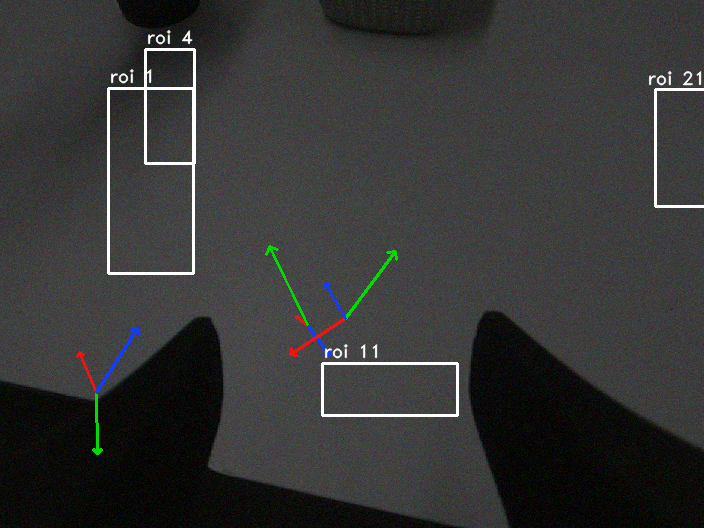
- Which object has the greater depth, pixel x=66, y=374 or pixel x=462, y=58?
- pixel x=462, y=58
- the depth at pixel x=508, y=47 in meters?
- 0.485 meters
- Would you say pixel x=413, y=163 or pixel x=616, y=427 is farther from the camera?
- pixel x=413, y=163
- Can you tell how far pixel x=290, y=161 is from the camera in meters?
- 0.427 meters
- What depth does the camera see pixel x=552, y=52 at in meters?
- 0.480 meters
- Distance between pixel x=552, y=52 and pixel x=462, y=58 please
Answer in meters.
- 0.080 meters
